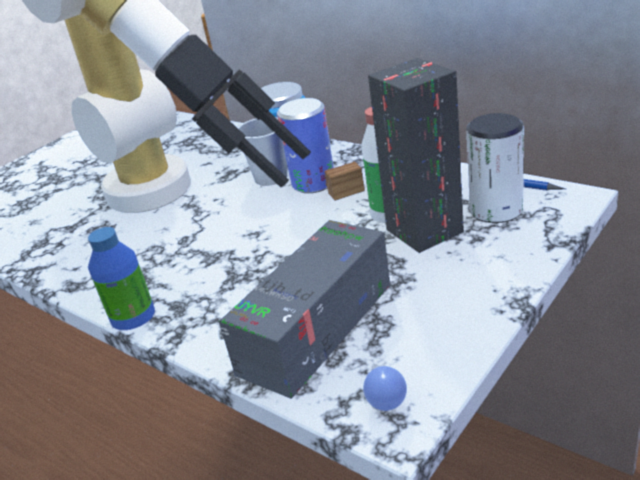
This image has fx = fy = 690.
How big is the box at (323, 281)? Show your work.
Actual size ~ 20.9 cm
Opposite edges: (239, 377), (369, 229)
Size in the image = sqrt((369 - 239)**2 + (377 - 229)**2) = 197 px
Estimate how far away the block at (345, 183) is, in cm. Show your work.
Actual size ~ 4.2 cm
Opposite edges: (340, 166), (349, 195)
Size in the image = sqrt((349 - 340)**2 + (195 - 166)**2) = 30 px
Depth = focal length * actual size / size in the image = 690 * 4.2 / 30 = 96.6 cm
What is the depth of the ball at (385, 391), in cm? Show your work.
Actual size ~ 3.8 cm
Opposite edges: (385, 366), (385, 410)
Size in the image = 410 - 366 = 44 px
Depth = focal length * actual size / size in the image = 690 * 3.8 / 44 = 59.6 cm
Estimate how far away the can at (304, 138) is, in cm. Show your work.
Actual size ~ 13.2 cm
Opposite edges: (298, 99), (313, 192)
Size in the image = sqrt((313 - 298)**2 + (192 - 99)**2) = 94 px
Depth = focal length * actual size / size in the image = 690 * 13.2 / 94 = 96.9 cm
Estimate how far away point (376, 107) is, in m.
0.782
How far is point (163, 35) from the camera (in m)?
0.736
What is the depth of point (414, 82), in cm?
73.1
